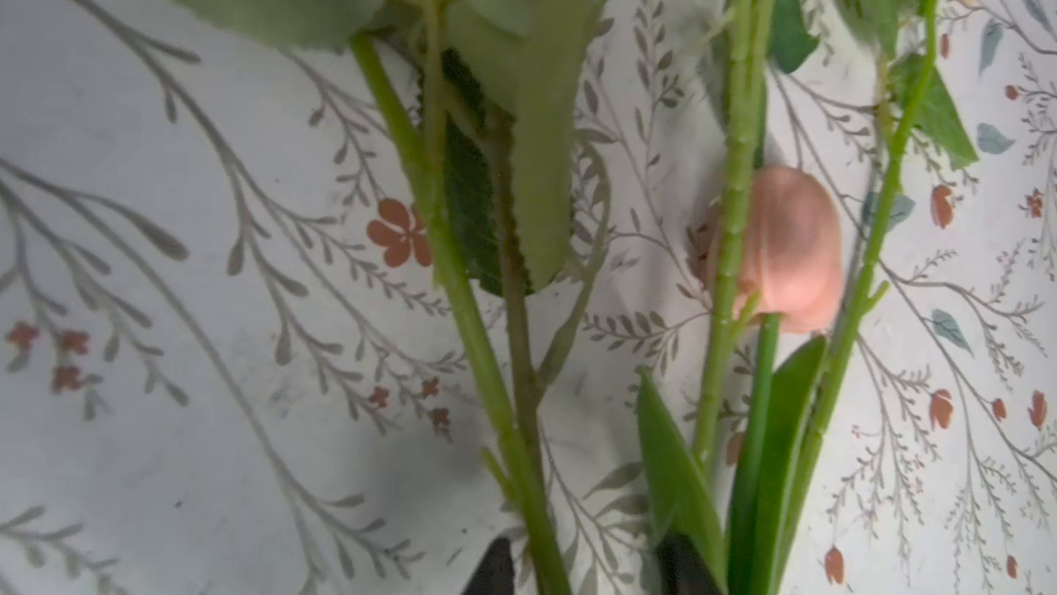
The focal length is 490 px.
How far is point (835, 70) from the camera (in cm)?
17.2
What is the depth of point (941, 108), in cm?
18.4
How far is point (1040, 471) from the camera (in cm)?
22.0
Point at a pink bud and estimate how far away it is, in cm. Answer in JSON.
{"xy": [789, 246], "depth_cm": 11.6}
